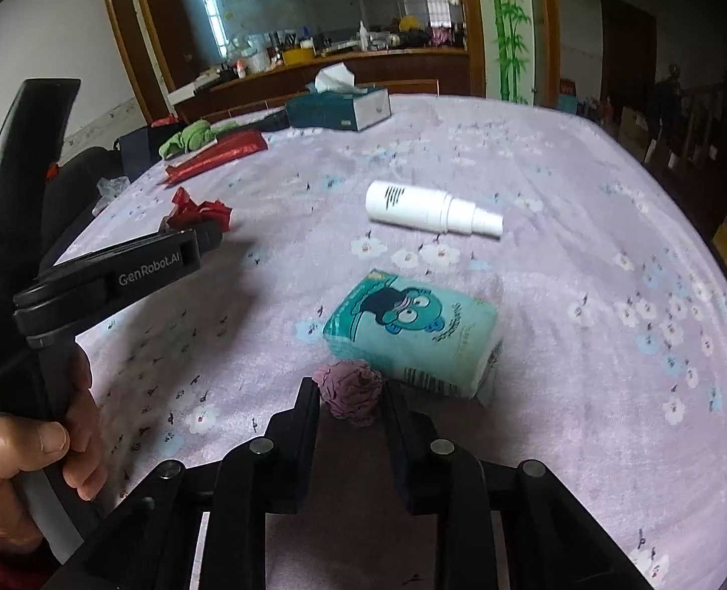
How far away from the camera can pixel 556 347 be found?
0.140 meters

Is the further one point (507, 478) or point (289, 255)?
point (289, 255)

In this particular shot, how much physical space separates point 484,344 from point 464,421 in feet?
0.122

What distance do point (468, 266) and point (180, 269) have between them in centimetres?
16.2

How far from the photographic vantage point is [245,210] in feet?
0.907

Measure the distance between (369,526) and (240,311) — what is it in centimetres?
14.8

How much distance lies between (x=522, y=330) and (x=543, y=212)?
131 millimetres

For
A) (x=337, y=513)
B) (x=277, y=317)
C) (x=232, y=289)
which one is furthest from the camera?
(x=232, y=289)

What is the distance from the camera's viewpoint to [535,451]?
107 millimetres

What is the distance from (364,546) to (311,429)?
0.059 m

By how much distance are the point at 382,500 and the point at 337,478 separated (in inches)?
0.85

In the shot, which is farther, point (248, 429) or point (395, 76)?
point (395, 76)

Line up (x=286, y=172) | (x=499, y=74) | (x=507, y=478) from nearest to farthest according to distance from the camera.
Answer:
(x=507, y=478) → (x=286, y=172) → (x=499, y=74)

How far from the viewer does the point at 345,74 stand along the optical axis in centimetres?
35.1

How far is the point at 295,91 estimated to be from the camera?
878 millimetres

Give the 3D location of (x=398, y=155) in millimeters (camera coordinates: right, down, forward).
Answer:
(41, -155, 317)

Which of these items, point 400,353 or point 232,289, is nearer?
point 400,353

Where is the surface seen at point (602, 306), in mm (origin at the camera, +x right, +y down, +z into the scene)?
(151, 5, 151)

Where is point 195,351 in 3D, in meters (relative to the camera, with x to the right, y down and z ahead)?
(-0.105, 0.035, 0.170)

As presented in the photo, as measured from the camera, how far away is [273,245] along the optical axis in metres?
0.230

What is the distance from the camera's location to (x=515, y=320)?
155 millimetres

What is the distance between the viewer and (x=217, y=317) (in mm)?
187

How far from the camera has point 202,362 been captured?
6.42 inches
